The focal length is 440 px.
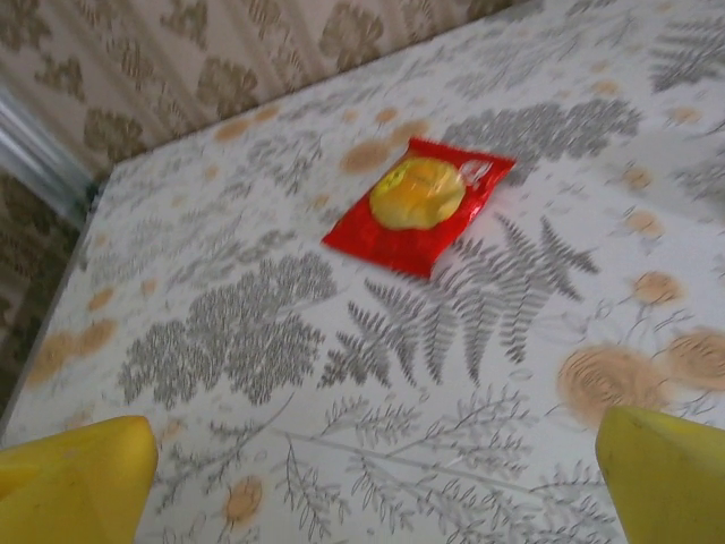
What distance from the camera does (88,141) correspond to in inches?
19.32

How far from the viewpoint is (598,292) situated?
8.59 inches

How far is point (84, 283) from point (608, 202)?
15.63 inches

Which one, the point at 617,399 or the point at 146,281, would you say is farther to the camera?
the point at 146,281

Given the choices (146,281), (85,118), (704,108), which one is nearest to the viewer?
(704,108)

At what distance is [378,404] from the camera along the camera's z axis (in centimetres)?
21.9

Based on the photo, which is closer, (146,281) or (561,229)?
(561,229)

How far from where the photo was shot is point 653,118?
27.8cm

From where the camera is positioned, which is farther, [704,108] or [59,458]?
[704,108]

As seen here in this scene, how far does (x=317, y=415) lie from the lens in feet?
0.739

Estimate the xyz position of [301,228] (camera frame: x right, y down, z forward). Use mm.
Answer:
(-47, -32, 322)

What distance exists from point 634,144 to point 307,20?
0.325m

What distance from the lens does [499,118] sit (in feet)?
1.078

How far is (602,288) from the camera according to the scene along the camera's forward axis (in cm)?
21.9

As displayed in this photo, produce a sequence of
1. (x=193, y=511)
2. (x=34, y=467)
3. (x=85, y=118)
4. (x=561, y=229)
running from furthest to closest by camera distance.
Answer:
1. (x=85, y=118)
2. (x=561, y=229)
3. (x=193, y=511)
4. (x=34, y=467)

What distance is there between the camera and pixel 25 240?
17.64 inches

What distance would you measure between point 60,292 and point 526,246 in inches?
14.79

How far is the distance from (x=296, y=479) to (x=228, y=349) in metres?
0.097

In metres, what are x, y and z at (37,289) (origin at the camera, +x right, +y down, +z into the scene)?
(-0.332, 0.017, 0.442)

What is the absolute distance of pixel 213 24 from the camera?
42.4 cm

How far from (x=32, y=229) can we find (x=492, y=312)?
48.2 centimetres

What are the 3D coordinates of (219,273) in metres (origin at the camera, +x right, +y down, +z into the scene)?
(-0.107, 0.001, 0.320)

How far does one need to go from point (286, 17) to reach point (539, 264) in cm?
35.4
